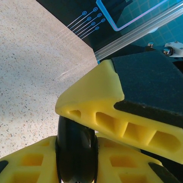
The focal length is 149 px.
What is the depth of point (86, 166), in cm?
6.9
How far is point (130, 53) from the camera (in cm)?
73.7
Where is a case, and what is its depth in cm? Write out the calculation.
Location: (76, 152)
Edges: (55, 149), (97, 149)
Size in the image = 97 - 55 = 42 px
Physical size ~ 2.0 cm
Distance from the camera = focal length * physical size / size in the image = 149 * 2.0 / 42 = 7.1 cm
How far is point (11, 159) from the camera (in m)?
0.064
